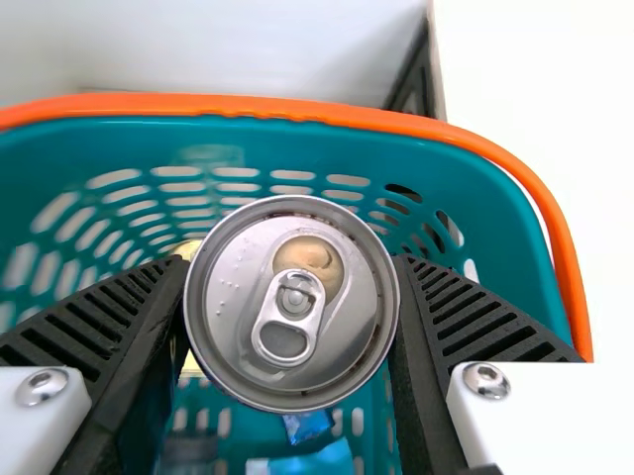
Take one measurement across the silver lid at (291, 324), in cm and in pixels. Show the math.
Real size: about 5.6 cm
Edges: (291, 195), (291, 412)
Size in pixels = 412 - 195 = 217 px
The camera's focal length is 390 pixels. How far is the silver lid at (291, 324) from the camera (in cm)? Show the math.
Distance = focal length * real size / size in pixels = 390 * 5.6 / 217 = 10.1 cm
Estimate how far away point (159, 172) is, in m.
0.23
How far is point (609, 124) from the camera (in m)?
0.27
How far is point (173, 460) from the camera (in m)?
0.25
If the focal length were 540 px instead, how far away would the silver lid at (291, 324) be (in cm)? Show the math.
Distance = focal length * real size / size in pixels = 540 * 5.6 / 217 = 13.9 cm
